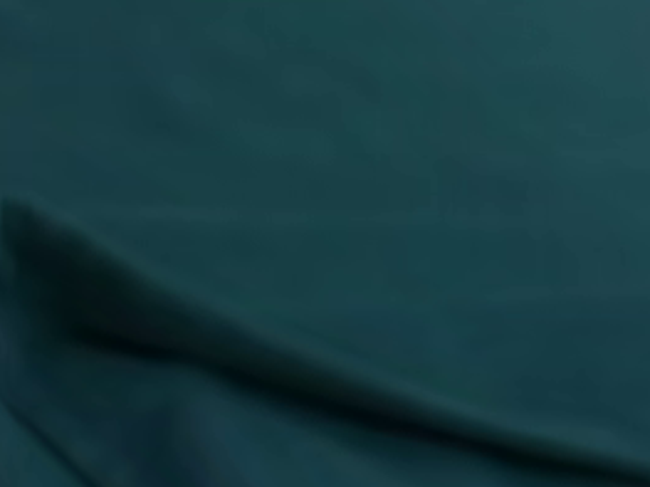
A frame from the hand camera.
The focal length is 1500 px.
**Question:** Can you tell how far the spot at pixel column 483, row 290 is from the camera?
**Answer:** 0.377 metres

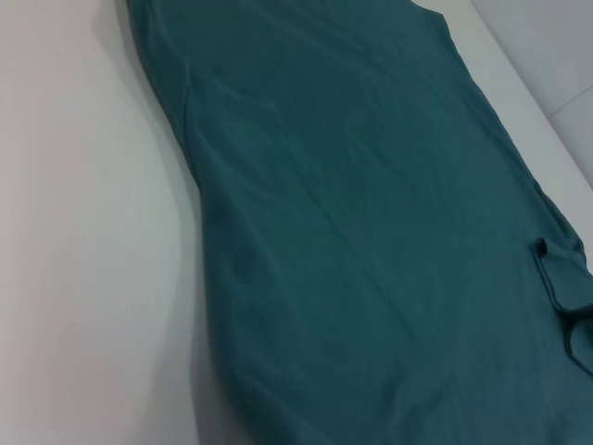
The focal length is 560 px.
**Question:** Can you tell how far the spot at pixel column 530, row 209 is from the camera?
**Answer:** 0.594 metres

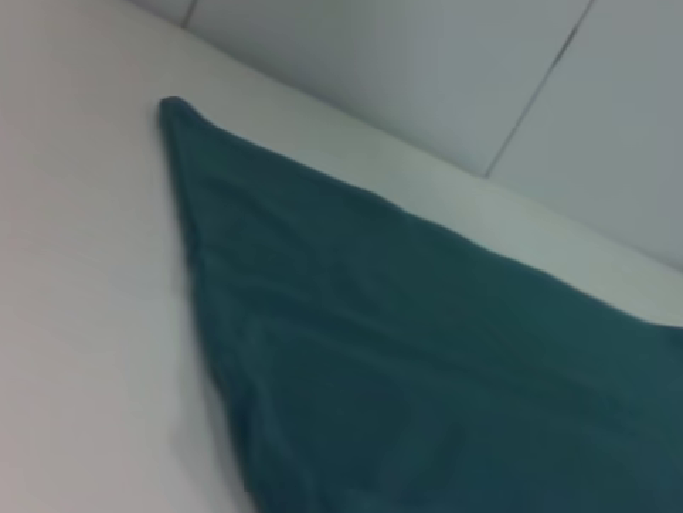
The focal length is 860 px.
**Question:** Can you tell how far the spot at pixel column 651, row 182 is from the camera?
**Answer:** 1.133 metres

